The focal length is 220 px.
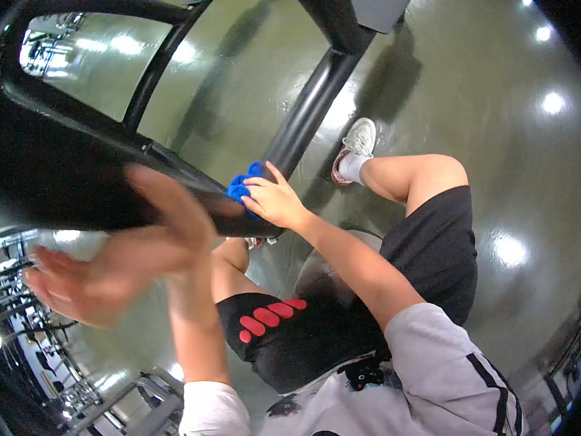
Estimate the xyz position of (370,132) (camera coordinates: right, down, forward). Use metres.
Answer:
(0.263, -0.279, 0.659)

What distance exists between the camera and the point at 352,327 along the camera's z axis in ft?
1.121

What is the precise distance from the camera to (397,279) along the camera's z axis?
25.0cm

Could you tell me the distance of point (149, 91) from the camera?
1.878 ft

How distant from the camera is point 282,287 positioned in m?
0.825

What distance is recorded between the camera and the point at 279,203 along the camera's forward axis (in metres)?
0.418

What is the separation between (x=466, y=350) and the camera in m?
0.135

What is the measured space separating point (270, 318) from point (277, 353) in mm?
66

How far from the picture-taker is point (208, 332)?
20.5 centimetres

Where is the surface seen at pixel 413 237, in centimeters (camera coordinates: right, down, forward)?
(20.3, 3.0, 32.8)

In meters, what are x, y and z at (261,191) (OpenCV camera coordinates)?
(-0.055, -0.052, 0.429)

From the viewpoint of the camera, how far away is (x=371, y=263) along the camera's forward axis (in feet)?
0.918

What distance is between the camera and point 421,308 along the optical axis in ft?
0.661
